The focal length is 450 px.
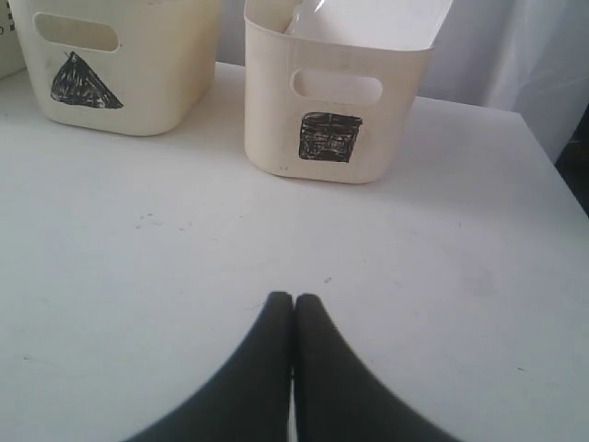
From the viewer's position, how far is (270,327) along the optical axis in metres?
0.095

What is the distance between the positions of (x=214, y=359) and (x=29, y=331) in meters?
0.125

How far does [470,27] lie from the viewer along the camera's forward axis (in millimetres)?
744

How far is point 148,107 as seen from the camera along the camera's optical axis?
473 millimetres

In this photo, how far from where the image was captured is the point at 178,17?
1.424ft

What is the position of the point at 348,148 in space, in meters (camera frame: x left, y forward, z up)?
(-0.053, 0.436, 0.057)

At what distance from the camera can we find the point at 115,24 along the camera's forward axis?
399 millimetres

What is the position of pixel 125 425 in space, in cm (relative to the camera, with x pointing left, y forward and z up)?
(9.6, 26.1, -12.4)

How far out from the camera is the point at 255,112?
45.5cm

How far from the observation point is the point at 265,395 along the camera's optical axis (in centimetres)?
7.1

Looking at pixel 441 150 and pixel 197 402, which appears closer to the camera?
pixel 197 402

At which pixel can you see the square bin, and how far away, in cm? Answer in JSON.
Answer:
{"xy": [331, 120], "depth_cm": 41.9}

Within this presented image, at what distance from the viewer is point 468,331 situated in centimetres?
34.6

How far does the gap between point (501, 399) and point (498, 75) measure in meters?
0.642

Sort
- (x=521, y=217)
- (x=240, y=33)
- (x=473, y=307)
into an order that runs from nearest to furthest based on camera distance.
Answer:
(x=473, y=307), (x=521, y=217), (x=240, y=33)

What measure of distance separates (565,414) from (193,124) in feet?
1.580

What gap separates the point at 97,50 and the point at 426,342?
0.385 metres

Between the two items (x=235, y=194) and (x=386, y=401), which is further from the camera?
(x=235, y=194)
